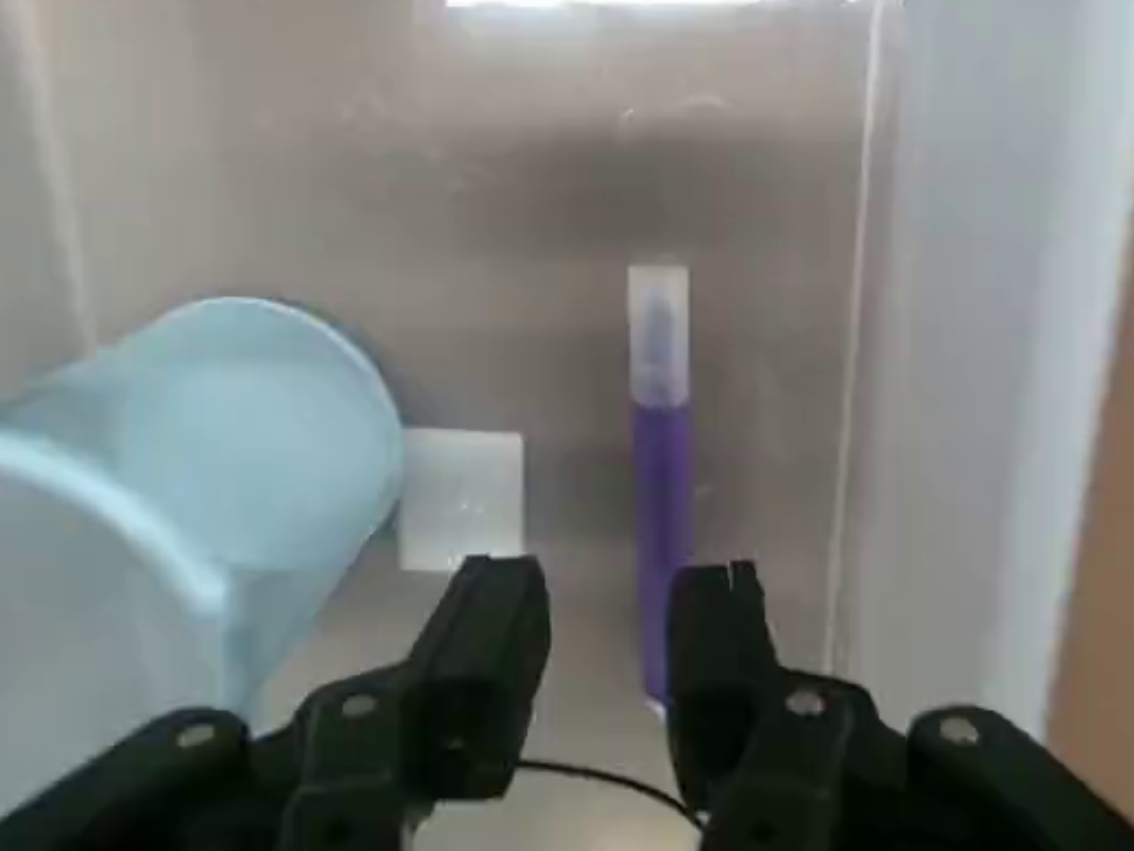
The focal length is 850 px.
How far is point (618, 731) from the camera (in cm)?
26.9
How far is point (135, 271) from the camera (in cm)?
22.6
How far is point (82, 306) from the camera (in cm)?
22.9
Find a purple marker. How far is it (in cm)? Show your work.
Position in the image: (656, 284)
Endpoints: (636, 484), (691, 482)
Size in pixels = √((691 - 636)² + (484 - 482)²) = 55 px
Real size ≈ 1.6 cm
Distance from the camera = focal length · real size / size in pixels = 850 · 1.6 / 55 = 24.7 cm
